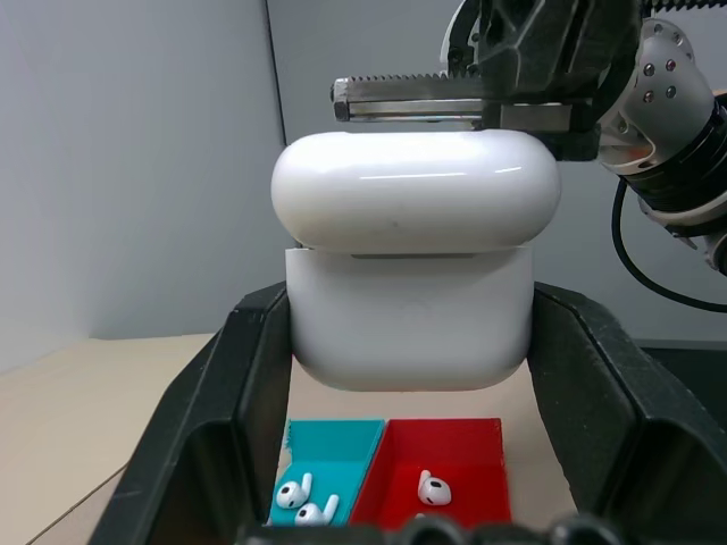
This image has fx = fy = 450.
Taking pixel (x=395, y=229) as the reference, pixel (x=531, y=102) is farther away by 0.024 meters.
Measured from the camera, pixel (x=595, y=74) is 0.091 meters away.
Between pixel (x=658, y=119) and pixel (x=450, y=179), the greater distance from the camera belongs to pixel (x=658, y=119).
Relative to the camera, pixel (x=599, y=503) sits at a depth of 0.065 meters.
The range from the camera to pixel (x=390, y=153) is 0.071 meters.
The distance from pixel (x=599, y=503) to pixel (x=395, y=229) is 0.051 meters.
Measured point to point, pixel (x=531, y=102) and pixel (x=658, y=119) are 0.159 meters apart.
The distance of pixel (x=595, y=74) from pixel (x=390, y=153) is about 0.053 meters.
